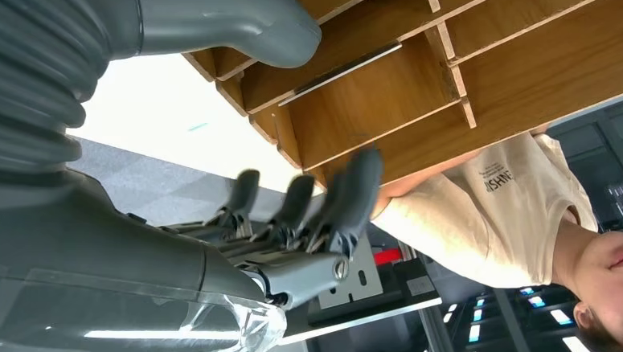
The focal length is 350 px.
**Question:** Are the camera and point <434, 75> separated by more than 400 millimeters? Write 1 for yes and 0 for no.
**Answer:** 0

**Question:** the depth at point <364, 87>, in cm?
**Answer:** roughly 20.5 centimeters

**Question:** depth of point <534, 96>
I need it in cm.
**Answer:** roughly 18.8 centimeters

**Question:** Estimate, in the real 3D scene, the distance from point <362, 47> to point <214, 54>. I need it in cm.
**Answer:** roughly 7.0 centimeters

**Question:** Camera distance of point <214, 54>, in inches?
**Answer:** roughly 6.5 inches

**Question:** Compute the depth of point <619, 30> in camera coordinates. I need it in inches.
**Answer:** roughly 6.9 inches

